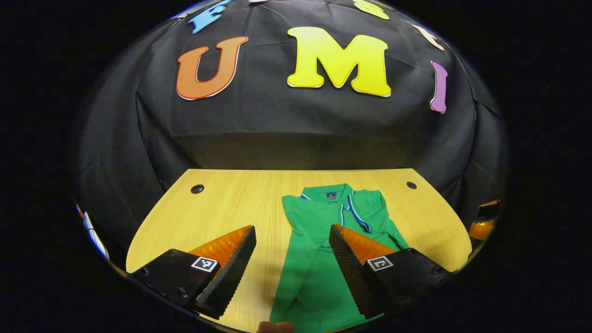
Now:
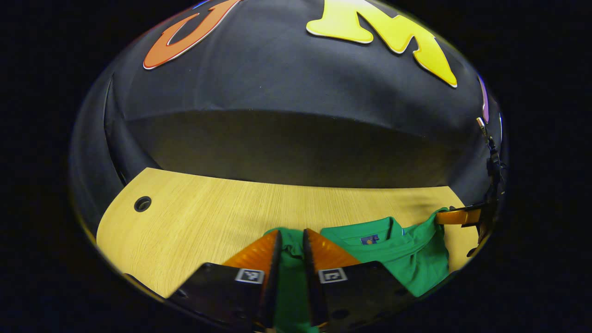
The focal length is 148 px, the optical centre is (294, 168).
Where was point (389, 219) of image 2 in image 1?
[344, 184]
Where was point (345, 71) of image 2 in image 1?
[308, 109]
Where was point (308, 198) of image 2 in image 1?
[297, 176]
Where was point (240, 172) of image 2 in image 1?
[259, 165]
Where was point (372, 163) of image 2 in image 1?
[332, 154]
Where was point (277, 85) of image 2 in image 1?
[277, 120]
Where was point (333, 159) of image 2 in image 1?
[309, 153]
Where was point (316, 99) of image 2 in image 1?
[295, 125]
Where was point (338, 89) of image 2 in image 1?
[306, 119]
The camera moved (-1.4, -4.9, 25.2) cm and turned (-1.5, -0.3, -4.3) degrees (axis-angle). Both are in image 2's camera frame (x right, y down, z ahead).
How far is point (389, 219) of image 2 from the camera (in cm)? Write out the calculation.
Match in image 1: (344, 184)
Lens distortion: too large to triangulate
Estimated depth: about 22.9 cm
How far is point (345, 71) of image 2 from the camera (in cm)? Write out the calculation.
Match in image 1: (308, 109)
Lens distortion: too large to triangulate
Estimated depth: about 16.9 cm
